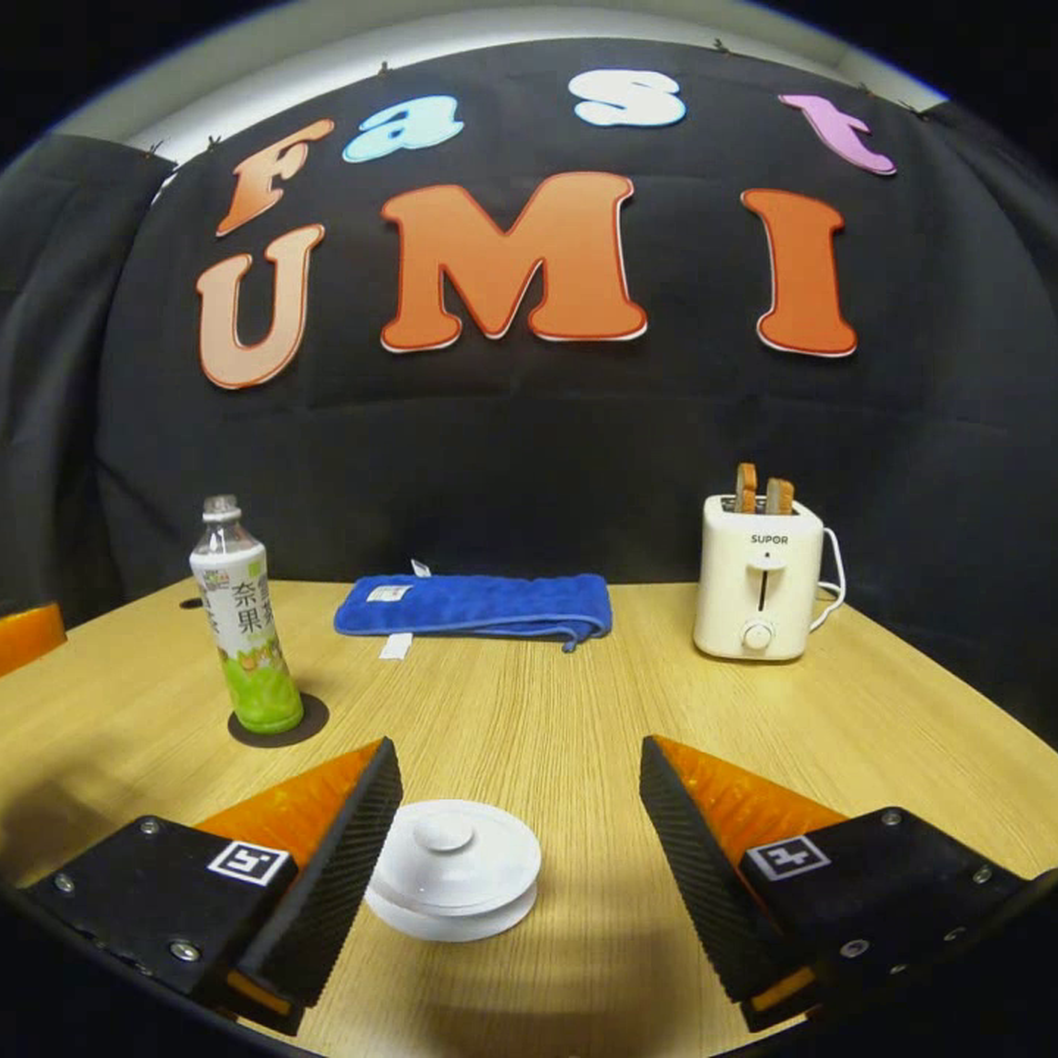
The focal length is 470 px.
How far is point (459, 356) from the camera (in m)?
0.639
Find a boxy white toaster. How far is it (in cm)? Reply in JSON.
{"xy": [761, 548], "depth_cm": 40.9}
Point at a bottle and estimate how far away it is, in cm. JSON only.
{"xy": [232, 556], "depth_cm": 29.4}
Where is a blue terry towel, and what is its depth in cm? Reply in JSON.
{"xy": [396, 604], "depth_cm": 60.2}
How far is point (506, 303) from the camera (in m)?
0.603
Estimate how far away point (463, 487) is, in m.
0.699
